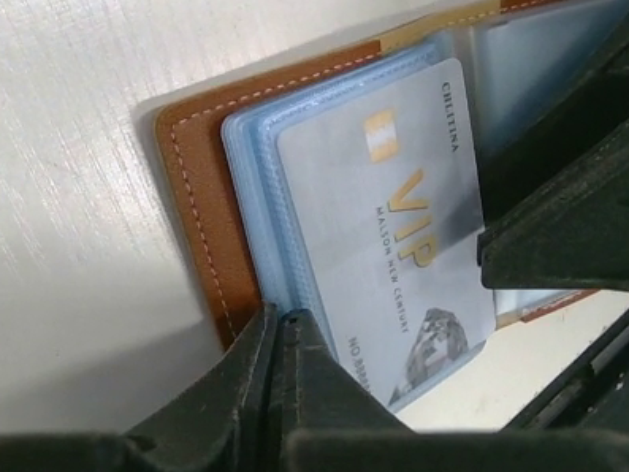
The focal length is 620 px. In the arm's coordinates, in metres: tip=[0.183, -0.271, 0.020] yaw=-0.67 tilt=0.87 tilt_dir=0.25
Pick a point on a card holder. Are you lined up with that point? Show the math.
Card holder: pixel (187, 127)
Going straight down, the gripper lands at: (269, 314)
Gap right in the picture ≈ -0.022 m
Gap up in the picture ≈ 0.047 m
Picture right, in the arm's axes = (cos(yaw), sin(yaw)) = (cos(-0.67), sin(-0.67)) = (0.784, -0.621)
Picture up, in the arm's axes = (-sin(yaw), cos(yaw)) = (0.621, 0.784)
Move = gap right × picture right + gap up × picture up = -0.022 × (0.784, -0.621) + 0.047 × (0.621, 0.784) = (0.012, 0.051) m
Target = tip + move = (0.183, -0.271) + (0.012, 0.051) = (0.195, -0.220) m
Length of the move = √(0.012² + 0.051²) = 0.052 m
Lined up (within 0.02 m)? 0.052 ≥ 0.02, so no
